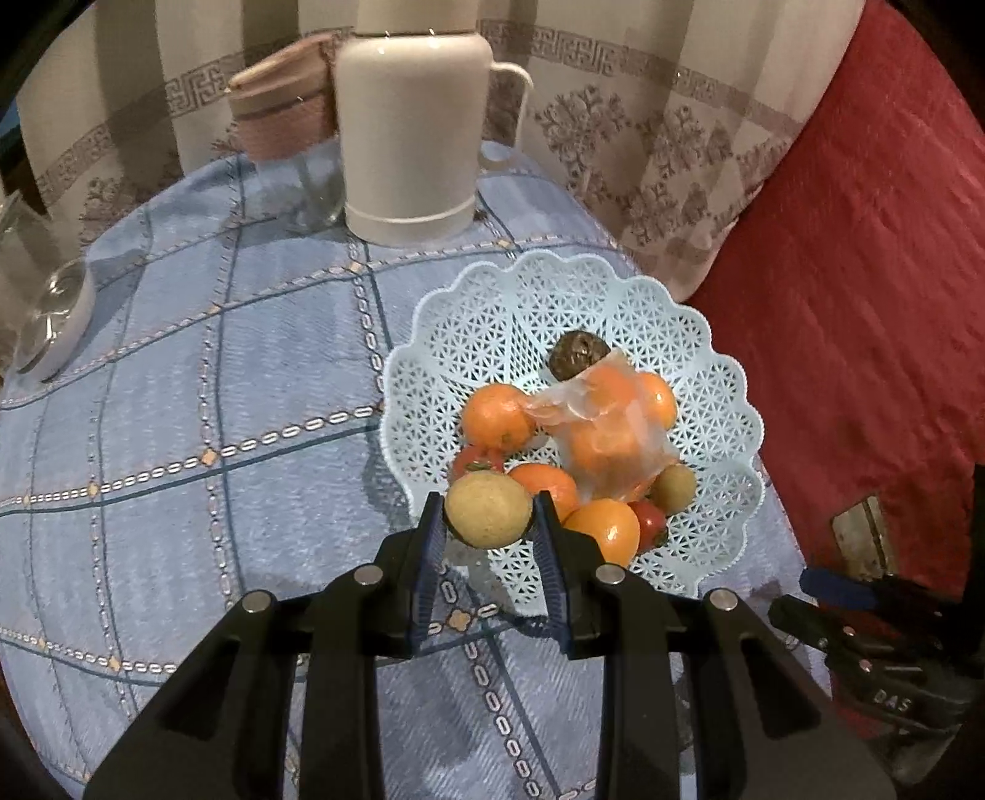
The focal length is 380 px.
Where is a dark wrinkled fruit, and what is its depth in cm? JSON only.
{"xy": [577, 354], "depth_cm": 22.5}
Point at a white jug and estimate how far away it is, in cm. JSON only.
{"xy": [410, 136], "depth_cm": 21.4}
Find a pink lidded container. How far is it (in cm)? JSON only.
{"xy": [284, 111], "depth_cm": 17.8}
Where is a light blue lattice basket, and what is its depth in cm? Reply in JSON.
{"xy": [703, 348], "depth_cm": 22.1}
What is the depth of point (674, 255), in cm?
77.5
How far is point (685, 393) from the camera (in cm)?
23.0
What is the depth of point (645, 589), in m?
0.071
